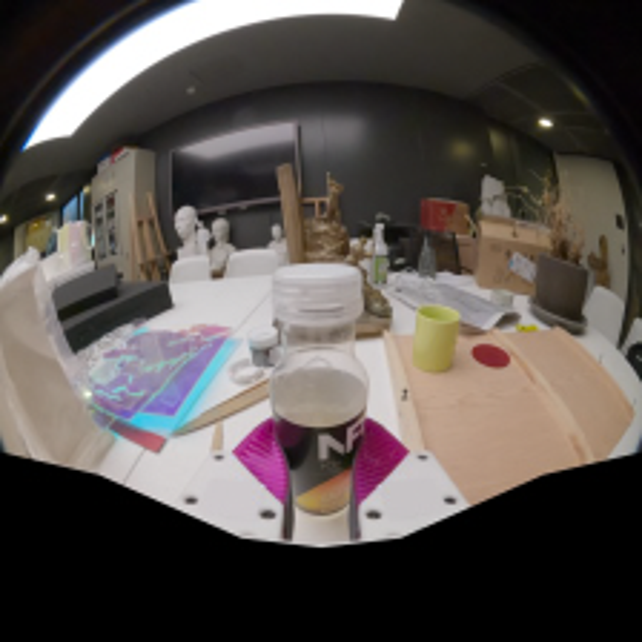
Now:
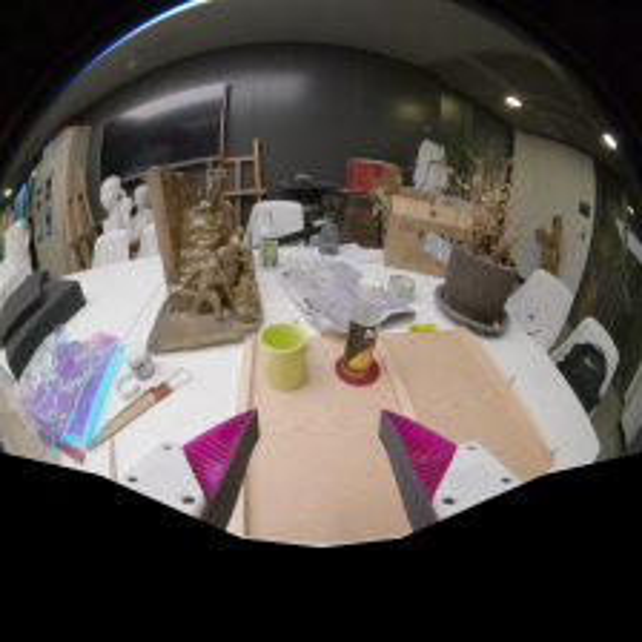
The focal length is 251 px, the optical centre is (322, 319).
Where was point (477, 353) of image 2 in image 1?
[571, 345]
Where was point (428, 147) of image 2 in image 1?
[489, 182]
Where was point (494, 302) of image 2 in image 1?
[577, 301]
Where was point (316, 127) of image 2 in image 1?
[387, 169]
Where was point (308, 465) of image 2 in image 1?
[479, 431]
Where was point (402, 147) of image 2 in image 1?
[466, 185]
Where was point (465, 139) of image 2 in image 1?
[517, 171]
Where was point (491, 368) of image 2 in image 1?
[584, 353]
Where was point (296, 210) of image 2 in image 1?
hidden
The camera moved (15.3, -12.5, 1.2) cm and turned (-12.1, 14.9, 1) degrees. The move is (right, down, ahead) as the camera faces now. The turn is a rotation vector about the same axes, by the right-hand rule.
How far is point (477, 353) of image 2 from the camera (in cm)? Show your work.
In image 1: (571, 345)
Lens distortion: too large to triangulate
Estimated depth ≈ 52.9 cm
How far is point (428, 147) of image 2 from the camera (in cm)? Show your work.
In image 1: (489, 182)
Lens distortion: too large to triangulate
Estimated depth ≈ 174.4 cm
